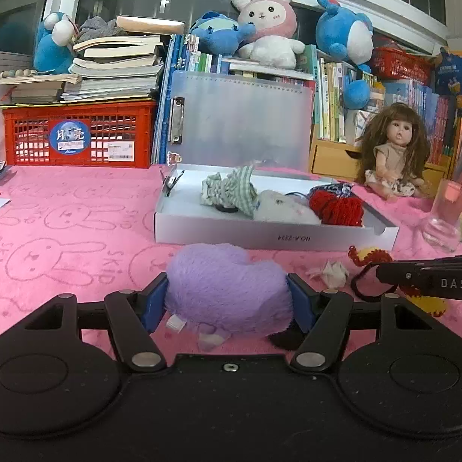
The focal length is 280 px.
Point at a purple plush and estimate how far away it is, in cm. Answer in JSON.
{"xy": [217, 291], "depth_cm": 12.6}
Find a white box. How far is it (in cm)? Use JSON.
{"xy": [182, 220], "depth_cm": 28.1}
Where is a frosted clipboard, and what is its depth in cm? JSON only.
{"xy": [226, 120], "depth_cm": 57.8}
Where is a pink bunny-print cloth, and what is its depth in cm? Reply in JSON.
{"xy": [76, 230], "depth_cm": 29.1}
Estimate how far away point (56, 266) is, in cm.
22.3
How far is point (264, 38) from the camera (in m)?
0.618
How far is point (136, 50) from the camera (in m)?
0.475
